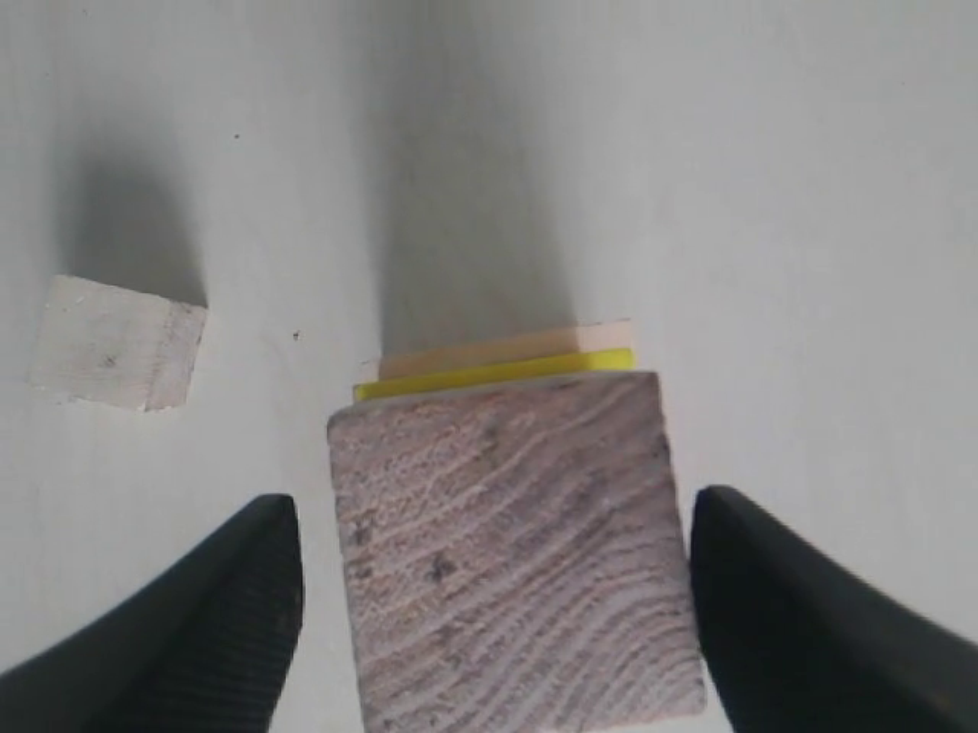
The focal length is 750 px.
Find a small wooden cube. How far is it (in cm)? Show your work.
Location: (116, 347)
Endpoints: (105, 402), (130, 290)
Apparent span = sqrt((130 - 105)**2 + (402 - 290)**2) = 115 px
Real span ~ 3.8 cm
Distance = focal length * real span / apparent span = 750 * 3.8 / 115 = 24.8 cm
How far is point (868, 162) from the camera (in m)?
0.315
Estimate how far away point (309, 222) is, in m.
0.299
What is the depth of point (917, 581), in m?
0.310
